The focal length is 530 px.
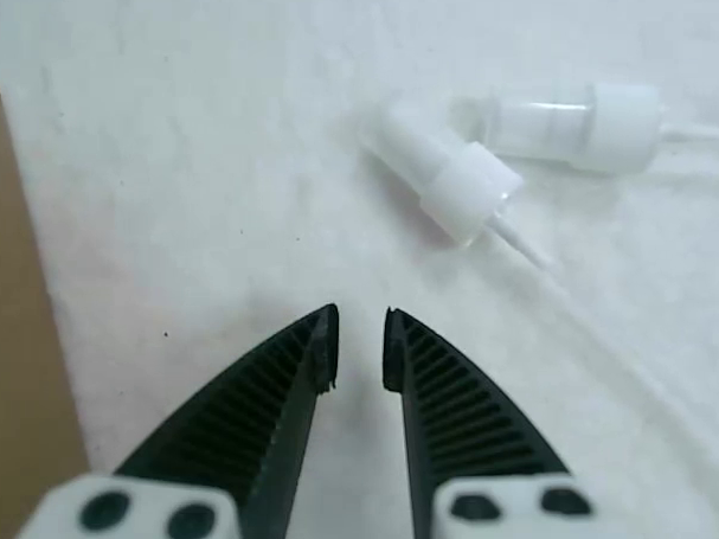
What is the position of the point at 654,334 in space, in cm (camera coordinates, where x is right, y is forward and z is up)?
(7.8, 14.0, -1.7)

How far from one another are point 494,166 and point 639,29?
0.073 m

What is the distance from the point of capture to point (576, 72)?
0.521ft

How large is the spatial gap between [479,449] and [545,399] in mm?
58

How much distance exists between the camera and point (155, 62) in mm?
176

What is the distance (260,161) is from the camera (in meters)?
0.164

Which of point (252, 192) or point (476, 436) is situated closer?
point (476, 436)

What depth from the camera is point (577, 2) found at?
16.4 centimetres

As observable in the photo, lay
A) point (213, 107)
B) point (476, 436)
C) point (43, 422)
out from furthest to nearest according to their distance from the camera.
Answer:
point (213, 107), point (43, 422), point (476, 436)

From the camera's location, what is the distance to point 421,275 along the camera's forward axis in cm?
15.1

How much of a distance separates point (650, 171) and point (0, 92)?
0.206 meters

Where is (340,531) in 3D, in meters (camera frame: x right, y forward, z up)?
(-0.005, 0.139, -0.068)

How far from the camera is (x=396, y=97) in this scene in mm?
164

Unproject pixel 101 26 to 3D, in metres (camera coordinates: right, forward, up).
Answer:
(-0.087, 0.181, 0.082)

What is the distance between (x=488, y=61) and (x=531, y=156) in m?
0.038

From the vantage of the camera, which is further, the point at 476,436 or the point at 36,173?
the point at 36,173

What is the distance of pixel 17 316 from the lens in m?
0.142

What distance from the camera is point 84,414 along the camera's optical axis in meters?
0.152

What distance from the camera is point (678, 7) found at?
0.525 feet

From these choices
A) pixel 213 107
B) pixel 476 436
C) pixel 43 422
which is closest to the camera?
pixel 476 436

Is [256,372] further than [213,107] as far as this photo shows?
No

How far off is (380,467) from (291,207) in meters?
0.077
